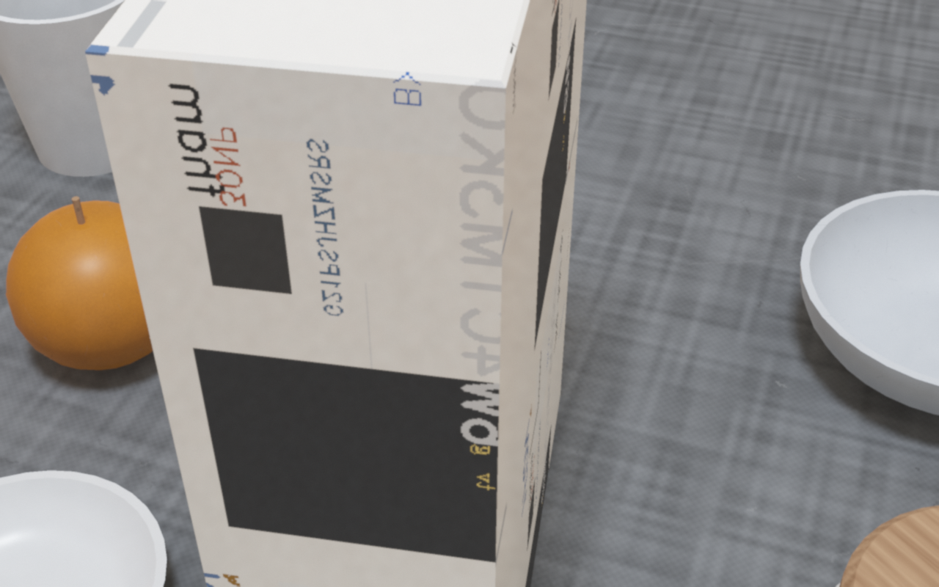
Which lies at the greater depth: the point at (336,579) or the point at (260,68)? The point at (336,579)
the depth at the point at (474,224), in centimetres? 19.0 cm
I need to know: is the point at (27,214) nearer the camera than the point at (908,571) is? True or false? False
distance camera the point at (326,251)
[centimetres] 19.8 cm
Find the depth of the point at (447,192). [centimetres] 18.7 cm
